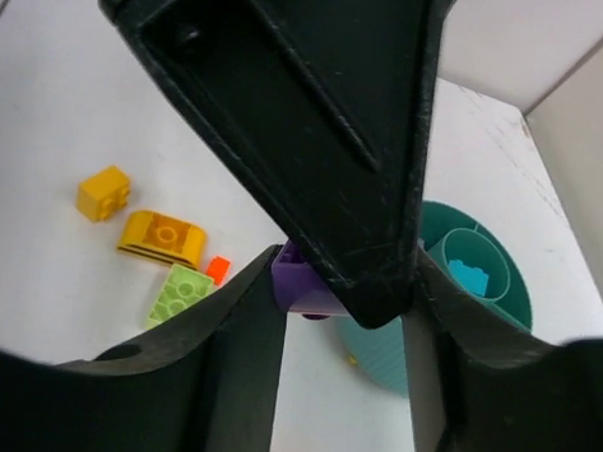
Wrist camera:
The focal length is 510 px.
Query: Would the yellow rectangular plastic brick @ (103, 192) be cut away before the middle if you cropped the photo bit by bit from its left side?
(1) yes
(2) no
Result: 1
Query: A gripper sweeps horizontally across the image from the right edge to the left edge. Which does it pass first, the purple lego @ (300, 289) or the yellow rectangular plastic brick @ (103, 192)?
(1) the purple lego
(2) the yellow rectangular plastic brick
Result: 1
